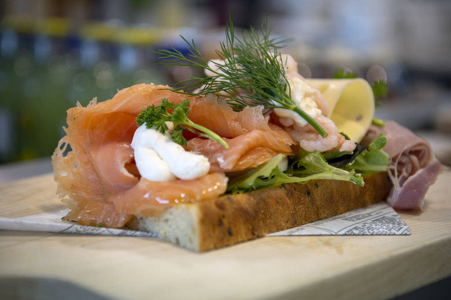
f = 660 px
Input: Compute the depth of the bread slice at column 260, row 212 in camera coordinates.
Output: 25.8 cm.
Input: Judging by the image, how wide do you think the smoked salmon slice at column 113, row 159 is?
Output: 5.1 cm.
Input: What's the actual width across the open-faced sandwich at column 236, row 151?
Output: 8.9 cm.
